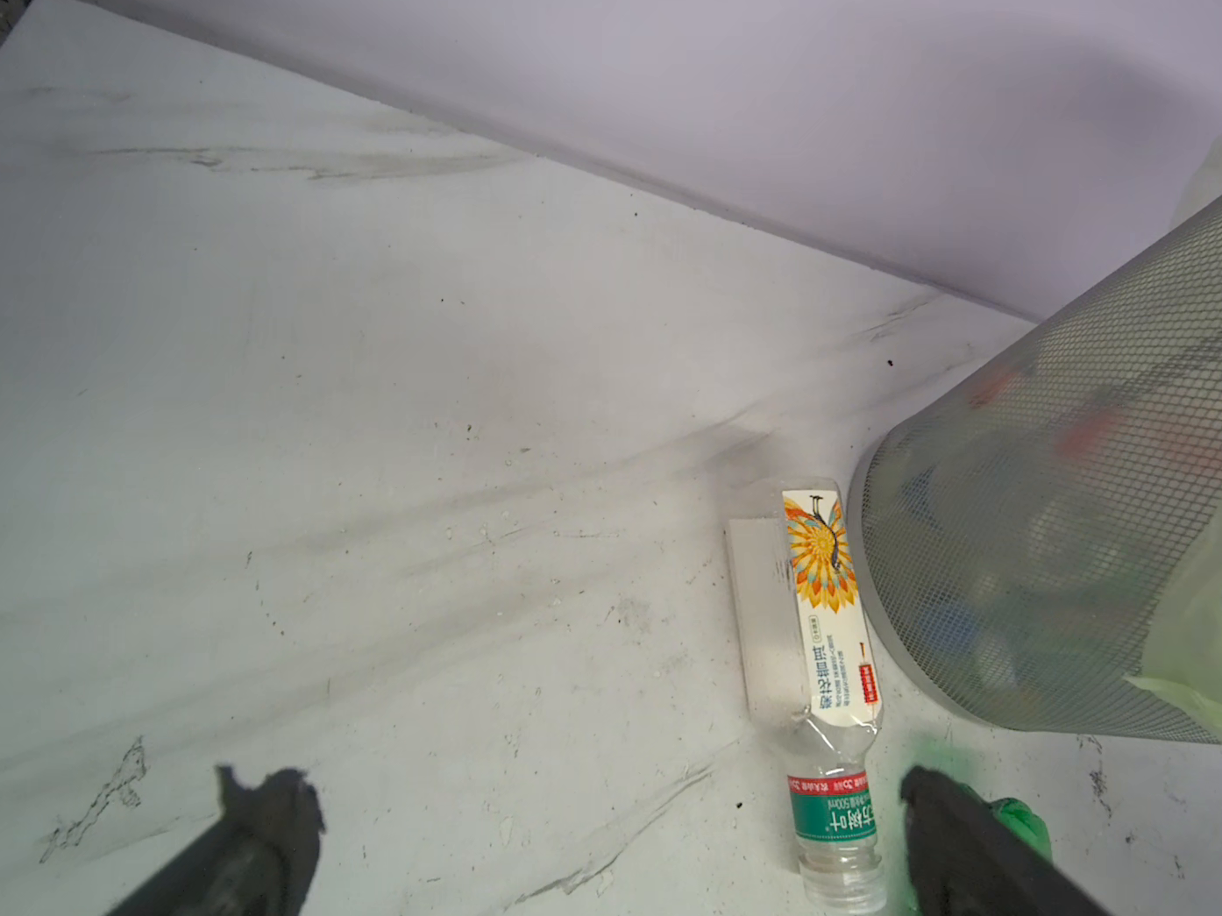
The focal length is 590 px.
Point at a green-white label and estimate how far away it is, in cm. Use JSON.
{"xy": [832, 800], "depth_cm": 29.7}
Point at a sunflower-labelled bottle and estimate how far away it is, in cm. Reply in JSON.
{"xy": [808, 665], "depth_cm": 30.1}
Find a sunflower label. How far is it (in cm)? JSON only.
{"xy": [820, 556], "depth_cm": 32.0}
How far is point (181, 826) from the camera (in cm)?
25.2
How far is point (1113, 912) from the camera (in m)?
0.378
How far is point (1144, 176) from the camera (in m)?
0.462
